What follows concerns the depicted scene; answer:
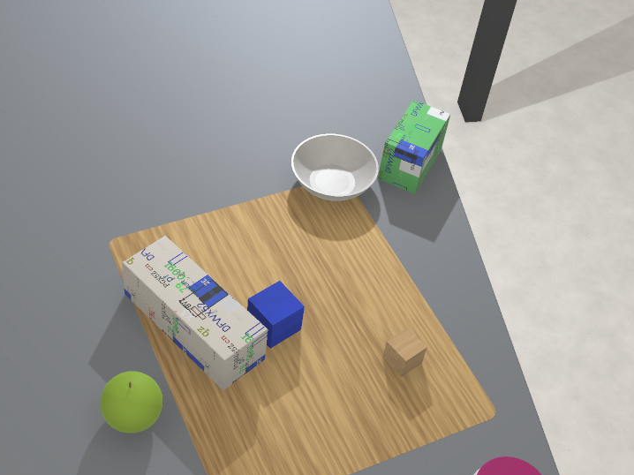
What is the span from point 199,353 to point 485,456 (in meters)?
0.380

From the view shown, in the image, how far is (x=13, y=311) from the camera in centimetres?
130.6

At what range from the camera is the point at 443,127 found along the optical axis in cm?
151.4

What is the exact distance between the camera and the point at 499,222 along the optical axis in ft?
8.039

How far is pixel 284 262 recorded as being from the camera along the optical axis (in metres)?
1.403

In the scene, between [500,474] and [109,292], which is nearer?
[500,474]

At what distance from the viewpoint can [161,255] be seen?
1.301 m

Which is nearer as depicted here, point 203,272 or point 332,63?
point 203,272

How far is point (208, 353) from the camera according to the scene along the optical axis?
1.230 m

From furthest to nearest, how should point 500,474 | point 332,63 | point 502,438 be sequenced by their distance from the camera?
point 332,63 > point 502,438 > point 500,474

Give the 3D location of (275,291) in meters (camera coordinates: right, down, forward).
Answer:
(-0.055, 0.071, 1.301)

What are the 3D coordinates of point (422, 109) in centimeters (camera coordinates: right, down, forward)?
(16.2, -19.6, 152.5)

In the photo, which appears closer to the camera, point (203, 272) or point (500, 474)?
point (500, 474)

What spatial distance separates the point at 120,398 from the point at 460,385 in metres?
0.439

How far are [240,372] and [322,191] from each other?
35.2 cm

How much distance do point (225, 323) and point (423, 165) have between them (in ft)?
1.385

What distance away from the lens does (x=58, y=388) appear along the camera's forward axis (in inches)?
48.71

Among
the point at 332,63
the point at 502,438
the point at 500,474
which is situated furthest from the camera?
the point at 332,63

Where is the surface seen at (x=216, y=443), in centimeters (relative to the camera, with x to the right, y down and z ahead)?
(-12.2, 25.1, 120.8)

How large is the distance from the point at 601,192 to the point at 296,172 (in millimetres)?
1319

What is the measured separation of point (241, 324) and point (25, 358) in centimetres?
28.1

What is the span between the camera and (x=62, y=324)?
1299 millimetres

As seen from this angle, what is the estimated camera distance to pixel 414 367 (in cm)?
130.6
